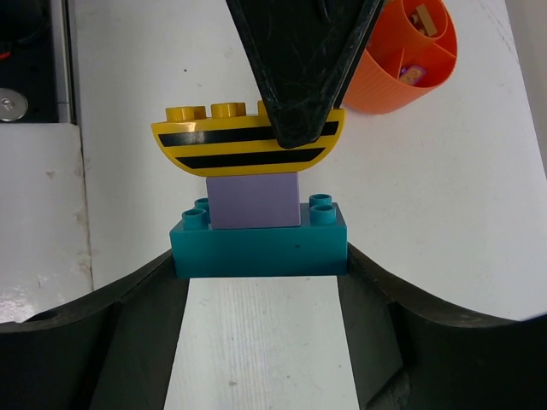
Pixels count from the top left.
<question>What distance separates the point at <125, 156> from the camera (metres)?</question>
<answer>I'd say 0.327 metres.</answer>
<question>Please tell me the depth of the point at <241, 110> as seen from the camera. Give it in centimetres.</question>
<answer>11.4 centimetres or so.</answer>
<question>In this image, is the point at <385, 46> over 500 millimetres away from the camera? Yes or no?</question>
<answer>no</answer>
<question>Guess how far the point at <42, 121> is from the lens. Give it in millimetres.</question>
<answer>Depth: 301 millimetres.</answer>
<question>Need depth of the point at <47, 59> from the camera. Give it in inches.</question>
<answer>About 12.2 inches.</answer>
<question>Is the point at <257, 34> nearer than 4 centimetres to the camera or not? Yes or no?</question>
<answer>no</answer>
